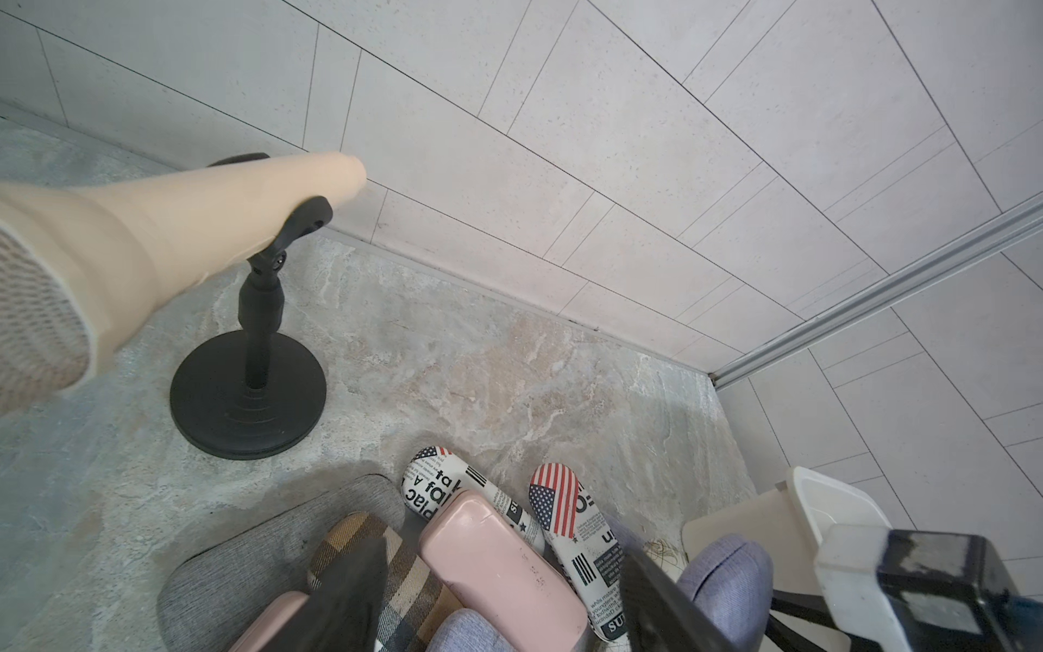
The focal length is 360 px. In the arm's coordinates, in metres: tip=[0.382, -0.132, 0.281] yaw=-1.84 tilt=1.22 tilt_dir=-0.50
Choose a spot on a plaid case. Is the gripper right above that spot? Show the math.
Plaid case: at (421, 603)
Where the gripper would land: (322, 621)
Error right in the image ≈ 0.059 m
Error up in the image ≈ 0.009 m
Image right, in the arm's axes = (cos(yaw), sin(yaw)) = (cos(-1.84), sin(-1.84)) = (-0.266, -0.964)
Image up, in the arm's axes = (-sin(yaw), cos(yaw)) = (0.964, -0.266)
Move = error right * image right + error up * image up = 0.059 * (-0.266, -0.964) + 0.009 * (0.964, -0.266) = (-0.007, -0.059) m
New position = tip + move = (0.382, -0.132) + (-0.007, -0.059) = (0.375, -0.191) m
Length of the move = sqrt((-0.007)^2 + (-0.059)^2) = 0.059 m
Lined up (within 0.02 m)? 0.059 >= 0.02, so no
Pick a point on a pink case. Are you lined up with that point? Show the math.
Pink case: at (476, 553)
Where the gripper would land: (322, 621)
Error right in the image ≈ 0.101 m
Error up in the image ≈ 0.043 m
Image right, in the arm's axes = (cos(yaw), sin(yaw)) = (cos(-1.84), sin(-1.84)) = (-0.266, -0.964)
Image up, in the arm's axes = (-sin(yaw), cos(yaw)) = (0.964, -0.266)
Move = error right * image right + error up * image up = 0.101 * (-0.266, -0.964) + 0.043 * (0.964, -0.266) = (0.015, -0.109) m
New position = tip + move = (0.382, -0.132) + (0.015, -0.109) = (0.397, -0.241) m
Length of the move = sqrt(0.015^2 + (-0.109)^2) = 0.110 m
Lined up (within 0.02 m)? 0.110 >= 0.02, so no
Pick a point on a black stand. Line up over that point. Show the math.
Black stand: at (247, 388)
Where the gripper would land: (322, 621)
Error right in the image ≈ -0.107 m
Error up in the image ≈ 0.146 m
Image right, in the arm's axes = (cos(yaw), sin(yaw)) = (cos(-1.84), sin(-1.84)) = (-0.266, -0.964)
Image up, in the arm's axes = (-sin(yaw), cos(yaw)) = (0.964, -0.266)
Move = error right * image right + error up * image up = -0.107 * (-0.266, -0.964) + 0.146 * (0.964, -0.266) = (0.169, 0.064) m
New position = tip + move = (0.382, -0.132) + (0.169, 0.064) = (0.551, -0.068) m
Length of the move = sqrt(0.169^2 + 0.064^2) = 0.181 m
Lined up to begin with (within 0.02 m)? 0.181 >= 0.02, so no
